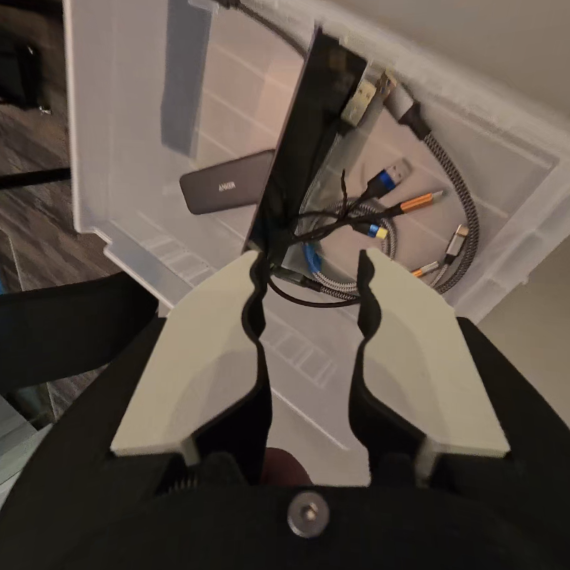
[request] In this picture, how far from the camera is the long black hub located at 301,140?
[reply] ~203 millimeters
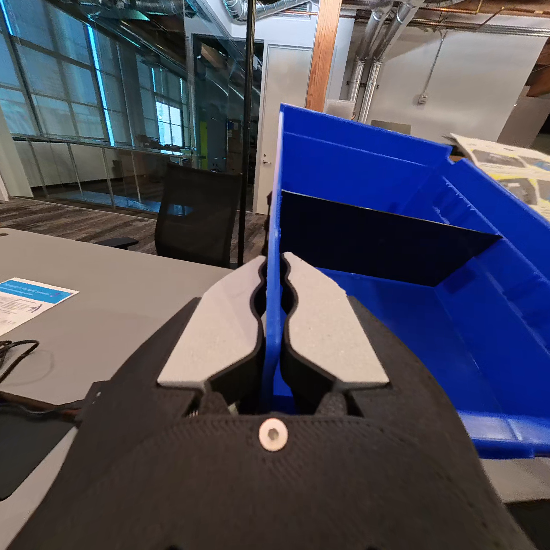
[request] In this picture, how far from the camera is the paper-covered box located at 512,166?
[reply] ~601 millimeters
